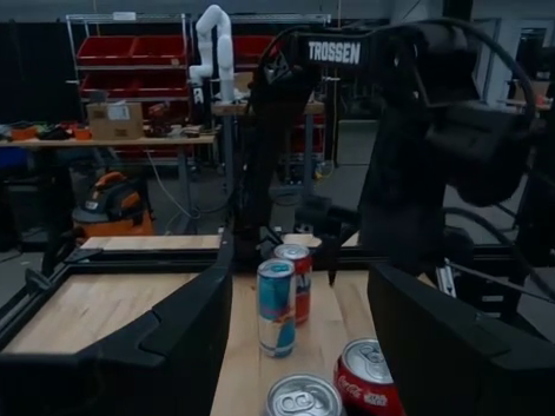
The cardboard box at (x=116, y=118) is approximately 0.242 m in width.
